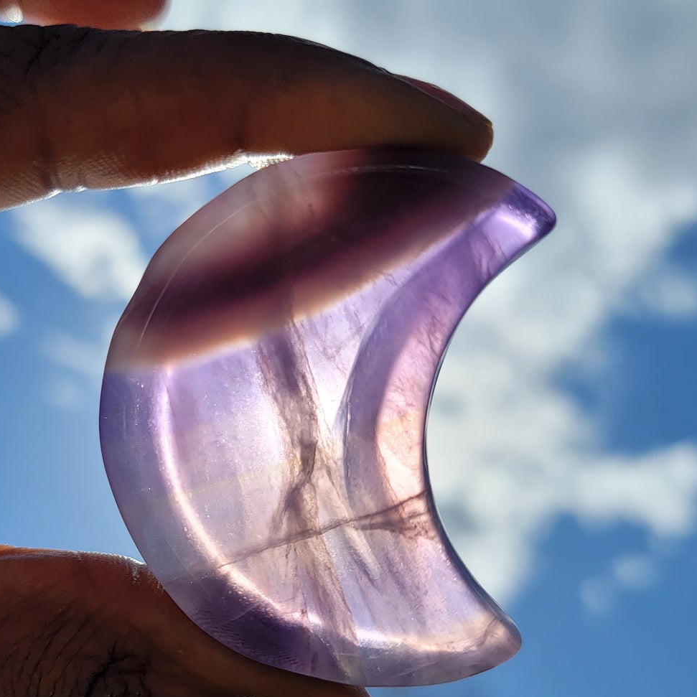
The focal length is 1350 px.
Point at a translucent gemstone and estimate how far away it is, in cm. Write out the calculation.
Position in the image: (312, 413)
Opposite edges: (296, 670), (333, 156)
Size in the image = sqrt((333 - 296)**2 + (670 - 156)**2) = 515 px
Real size ~ 5.6 cm
Distance from the camera = focal length * real size / size in the image = 1350 * 5.6 / 515 = 14.7 cm
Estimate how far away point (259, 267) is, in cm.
14.6
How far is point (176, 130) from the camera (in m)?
0.141
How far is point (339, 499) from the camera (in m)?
0.146
